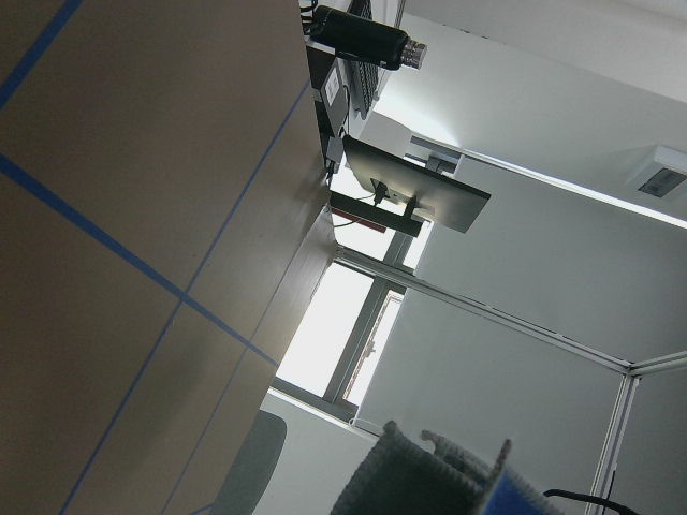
Tell me which of the surface at [194, 484] and the surface at [37, 480] sits nearer to the lens.

surface at [37, 480]

Tell me how far into the scene the surface at [212, 283] sits, measured from the camera. Give it in m. Just the number.

0.756

Please tell me the depth of the surface at [538, 327] as seen from the camera. Give it in m. Just the number.

1.454

Next: the surface at [647, 127] or the surface at [406, 204], which is closer to the camera?

surface at [406, 204]

